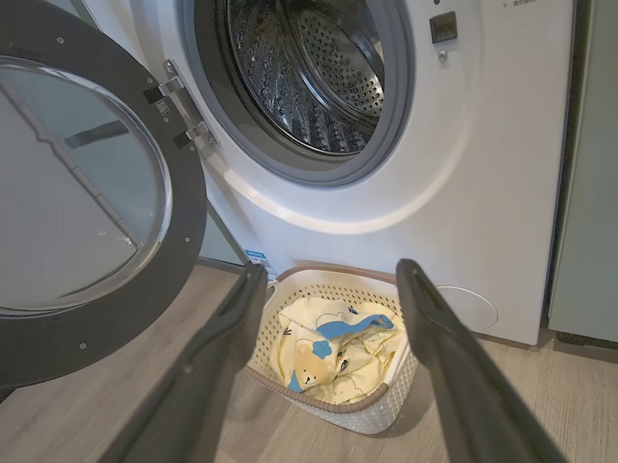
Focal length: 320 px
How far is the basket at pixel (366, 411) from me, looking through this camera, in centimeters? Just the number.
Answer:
36.5
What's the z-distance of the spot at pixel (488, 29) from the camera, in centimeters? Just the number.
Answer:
23.0
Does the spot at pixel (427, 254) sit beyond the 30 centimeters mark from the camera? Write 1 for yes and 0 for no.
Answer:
1
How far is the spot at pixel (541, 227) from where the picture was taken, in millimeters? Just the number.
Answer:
316
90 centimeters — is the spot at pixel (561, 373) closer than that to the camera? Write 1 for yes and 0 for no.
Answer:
1
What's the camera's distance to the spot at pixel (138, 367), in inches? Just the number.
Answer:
31.6
